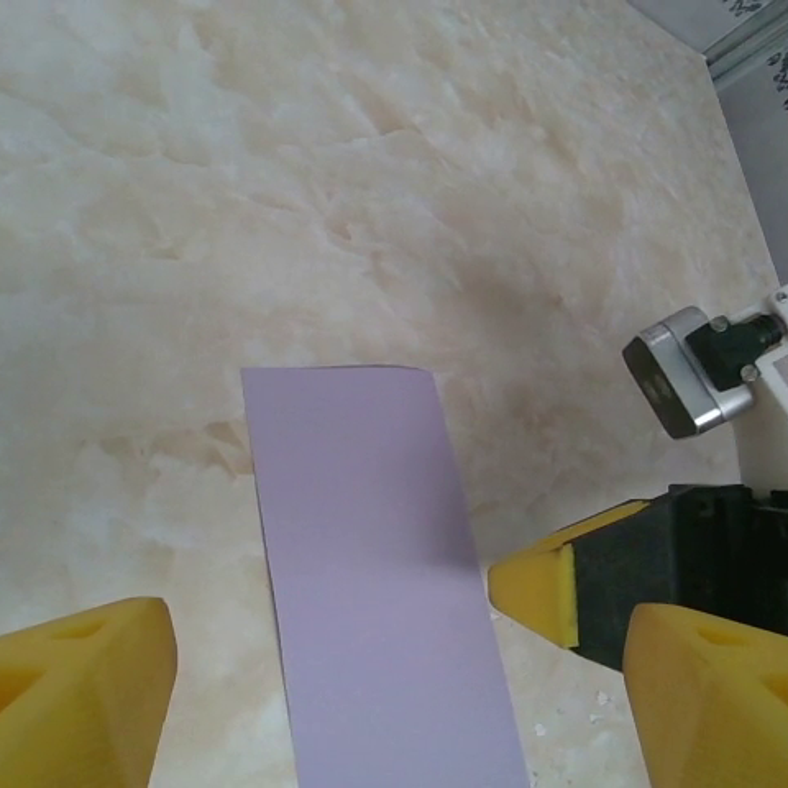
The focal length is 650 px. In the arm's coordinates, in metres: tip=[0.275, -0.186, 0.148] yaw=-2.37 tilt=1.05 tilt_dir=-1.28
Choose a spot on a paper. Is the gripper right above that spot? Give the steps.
Paper: at (399, 705)
Going straight down, the gripper lands at: (114, 658)
Error right in the picture ≈ 0.107 m
Error up in the picture ≈ -0.013 m
Picture right, in the arm's axes = (cos(yaw), sin(yaw)) = (cos(-2.37), sin(-2.37)) = (-0.717, -0.697)
Picture up, in the arm's axes = (-sin(yaw), cos(yaw)) = (0.697, -0.717)
Move = error right × picture right + error up × picture up = 0.107 × (-0.717, -0.697) + (-0.013) × (0.697, -0.717) = (-0.086, -0.065) m
Target = tip + move = (0.275, -0.186) + (-0.086, -0.065) = (0.189, -0.251) m
Length of the move = √((-0.086)² + (-0.065)²) = 0.108 m
Lined up (within 0.02 m)? 0.108 ≥ 0.02, so no
